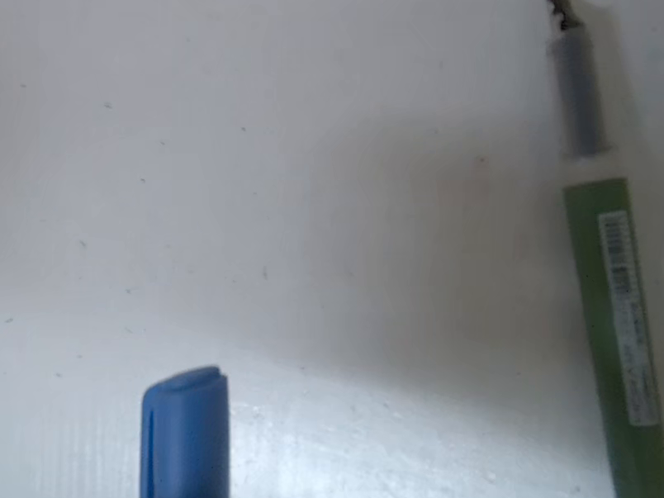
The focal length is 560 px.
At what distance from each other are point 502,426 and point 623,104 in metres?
0.08

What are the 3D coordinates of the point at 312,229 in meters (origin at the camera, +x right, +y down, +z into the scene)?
(-0.007, -0.005, 0.165)

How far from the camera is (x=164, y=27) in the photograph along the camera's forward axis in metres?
0.17

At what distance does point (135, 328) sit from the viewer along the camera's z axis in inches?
7.21

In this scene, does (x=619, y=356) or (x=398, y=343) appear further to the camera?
(x=398, y=343)

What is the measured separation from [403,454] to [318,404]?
25 mm

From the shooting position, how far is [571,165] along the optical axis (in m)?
0.14

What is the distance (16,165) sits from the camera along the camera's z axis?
7.67 inches

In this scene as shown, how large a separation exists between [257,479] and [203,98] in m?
0.11

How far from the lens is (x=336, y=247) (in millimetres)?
164

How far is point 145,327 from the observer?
18.2 cm

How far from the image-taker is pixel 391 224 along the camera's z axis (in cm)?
16.0

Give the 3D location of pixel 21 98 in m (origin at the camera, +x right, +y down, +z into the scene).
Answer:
(-0.120, -0.055, 0.193)

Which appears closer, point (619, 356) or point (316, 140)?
point (619, 356)

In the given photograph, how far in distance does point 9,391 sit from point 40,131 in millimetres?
99

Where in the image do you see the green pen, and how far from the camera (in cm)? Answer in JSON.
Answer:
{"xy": [615, 308], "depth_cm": 13.8}

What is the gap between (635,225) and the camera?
5.74 inches

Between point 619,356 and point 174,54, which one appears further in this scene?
point 174,54
